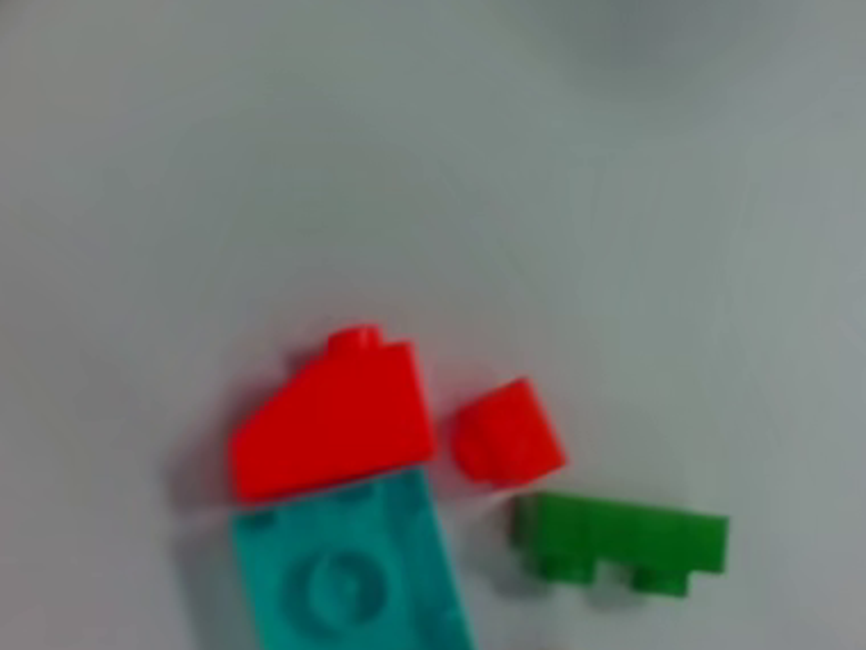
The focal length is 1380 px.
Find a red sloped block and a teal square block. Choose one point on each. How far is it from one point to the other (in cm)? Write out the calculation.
Red sloped block: at (352, 416), depth: about 21.8 cm
Teal square block: at (347, 573), depth: about 21.8 cm
Gap across the image: about 2.5 cm
Depth gap = 21.8 - 21.8 = 0.0 cm
Straight-line distance = sqrt(gap across the image^2 + depth gap^2) = sqrt(2.5^2 + 0.0^2) = 2.5 cm
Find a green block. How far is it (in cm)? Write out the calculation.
Position in the image: (566, 534)
Edges: (514, 532), (726, 559)
Apparent span = sqrt((726 - 514)^2 + (559 - 532)^2) = 214 px
Real span: about 3.4 cm
Depth = focal length * real span / apparent span = 1380 * 3.4 / 214 = 21.9 cm
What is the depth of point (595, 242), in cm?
24.4
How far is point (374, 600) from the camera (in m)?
0.217
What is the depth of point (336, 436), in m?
0.217
